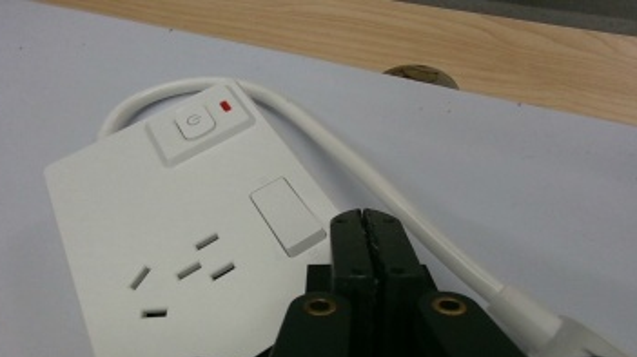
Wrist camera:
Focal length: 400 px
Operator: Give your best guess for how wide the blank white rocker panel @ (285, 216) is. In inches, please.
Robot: 0.5 inches
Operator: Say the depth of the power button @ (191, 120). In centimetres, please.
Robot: 15.5 centimetres
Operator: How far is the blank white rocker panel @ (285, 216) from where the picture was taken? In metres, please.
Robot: 0.129 metres
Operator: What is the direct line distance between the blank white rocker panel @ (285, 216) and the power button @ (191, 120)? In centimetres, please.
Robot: 6.1 centimetres
